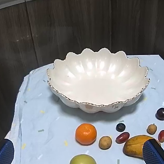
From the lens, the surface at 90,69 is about 21 inches away.
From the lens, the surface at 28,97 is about 18 inches away.
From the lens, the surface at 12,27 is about 20 inches away.
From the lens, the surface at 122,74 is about 20 inches away.
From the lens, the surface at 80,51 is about 30 inches away.
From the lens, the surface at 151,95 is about 17 inches away.
